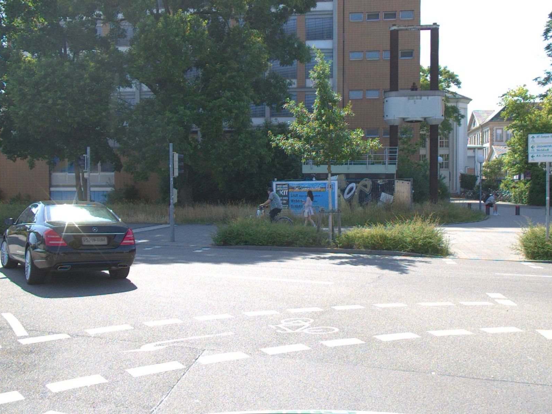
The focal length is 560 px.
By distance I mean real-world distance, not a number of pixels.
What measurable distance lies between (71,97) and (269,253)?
15581mm

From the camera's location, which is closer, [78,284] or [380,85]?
[78,284]

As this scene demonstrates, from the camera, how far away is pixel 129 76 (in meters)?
28.9

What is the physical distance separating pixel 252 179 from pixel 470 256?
853 inches

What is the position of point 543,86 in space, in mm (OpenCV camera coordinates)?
(21195, -9135, 43881)

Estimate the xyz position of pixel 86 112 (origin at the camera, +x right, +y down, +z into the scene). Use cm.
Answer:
(-934, -443, 2747)

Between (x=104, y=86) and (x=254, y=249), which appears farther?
(x=104, y=86)

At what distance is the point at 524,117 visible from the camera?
49597 millimetres

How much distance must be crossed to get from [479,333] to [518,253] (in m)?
10.6

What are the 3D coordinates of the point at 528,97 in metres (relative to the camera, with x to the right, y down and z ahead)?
(23.55, -9.72, 51.62)

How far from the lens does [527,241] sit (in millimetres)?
15749

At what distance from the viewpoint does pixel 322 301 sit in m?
8.75

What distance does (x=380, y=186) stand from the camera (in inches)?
1099

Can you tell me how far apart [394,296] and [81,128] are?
82.6 feet

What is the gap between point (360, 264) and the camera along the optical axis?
13.9 metres

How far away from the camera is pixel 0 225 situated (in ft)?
78.4

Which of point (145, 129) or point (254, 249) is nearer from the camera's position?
point (254, 249)

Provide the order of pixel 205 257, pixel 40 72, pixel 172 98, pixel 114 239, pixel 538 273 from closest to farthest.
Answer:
pixel 114 239, pixel 538 273, pixel 205 257, pixel 40 72, pixel 172 98

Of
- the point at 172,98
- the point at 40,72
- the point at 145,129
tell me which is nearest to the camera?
the point at 40,72

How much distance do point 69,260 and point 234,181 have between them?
28248 millimetres

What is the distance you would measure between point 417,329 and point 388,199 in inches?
830

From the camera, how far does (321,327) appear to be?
688 cm

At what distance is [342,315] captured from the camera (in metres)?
7.64
